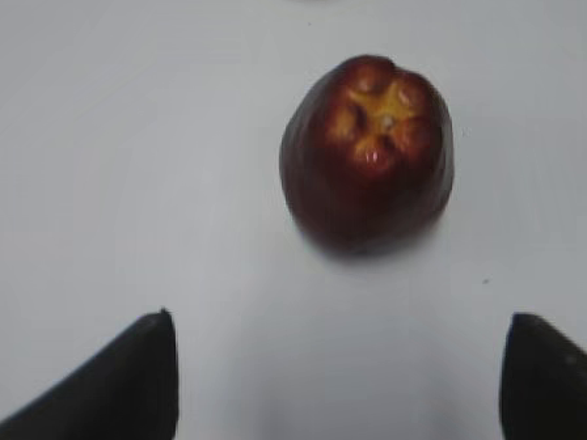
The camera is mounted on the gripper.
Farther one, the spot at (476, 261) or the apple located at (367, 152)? spot at (476, 261)
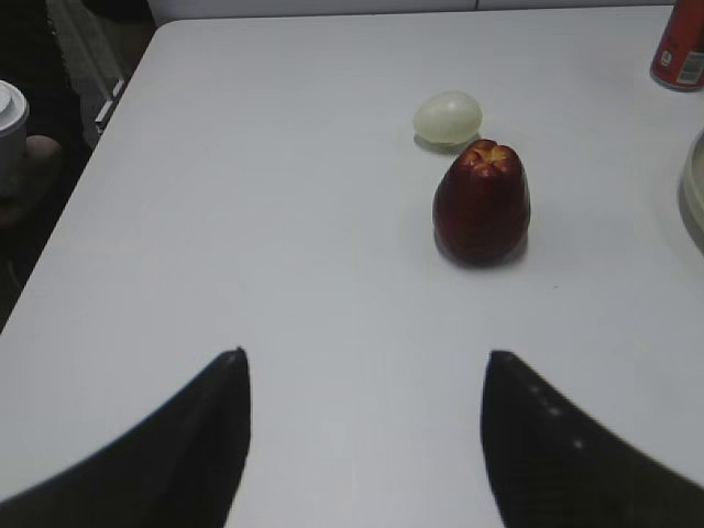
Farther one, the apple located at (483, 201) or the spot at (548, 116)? spot at (548, 116)
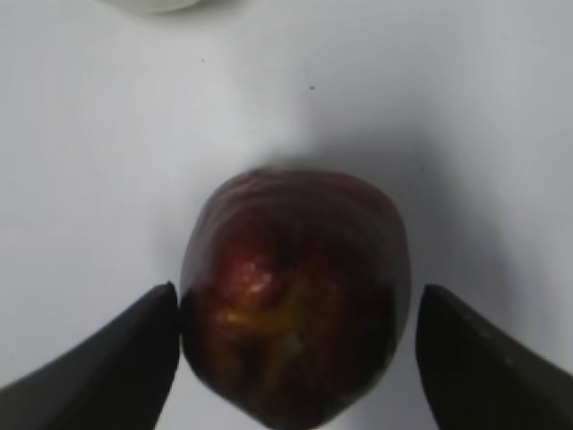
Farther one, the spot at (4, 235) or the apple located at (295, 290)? spot at (4, 235)
